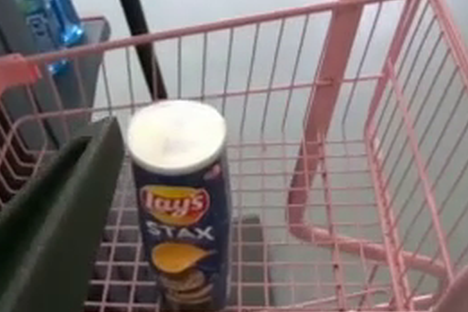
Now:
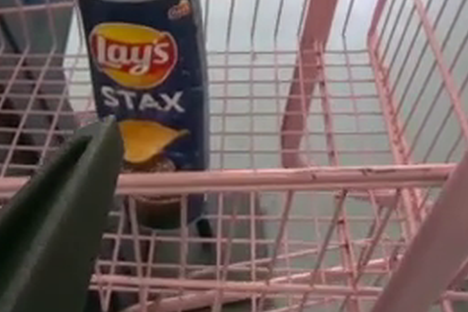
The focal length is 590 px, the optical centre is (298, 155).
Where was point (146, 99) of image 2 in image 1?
[183, 231]
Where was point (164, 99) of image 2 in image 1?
[197, 231]
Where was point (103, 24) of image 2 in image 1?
[151, 185]
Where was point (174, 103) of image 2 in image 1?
[205, 233]
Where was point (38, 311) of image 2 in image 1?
on the gripper
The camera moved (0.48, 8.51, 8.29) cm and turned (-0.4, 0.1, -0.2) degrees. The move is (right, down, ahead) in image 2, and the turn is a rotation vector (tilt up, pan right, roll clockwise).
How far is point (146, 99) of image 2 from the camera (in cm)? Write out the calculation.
Match in image 1: (183, 231)
Lens distortion: small
Without the rotation = (183, 231) rotated by (0.4, -0.1, 0.2) degrees = (182, 226)
Parallax in y = 226 - 99 = 127 px
Pixels from centre = 226 - 155 = 71 px
Depth = (focal length · move down - pixels from centre · move ahead) / parallax = (590 · 8.51 - 71 · 8.29) / 127 = (5020.9 - 588.59) / 127 = 4432.31 / 127 = 34.9 cm
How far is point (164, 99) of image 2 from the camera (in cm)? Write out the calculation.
Match in image 1: (197, 231)
Lens distortion: small
Without the rotation = (197, 231) rotated by (0.4, -0.1, 0.2) degrees = (196, 226)
Parallax in y = 226 - 99 = 127 px
Pixels from centre = 226 - 155 = 71 px
Depth = (focal length · move down - pixels from centre · move ahead) / parallax = (590 · 8.51 - 71 · 8.29) / 127 = (5020.9 - 588.59) / 127 = 4432.31 / 127 = 34.9 cm
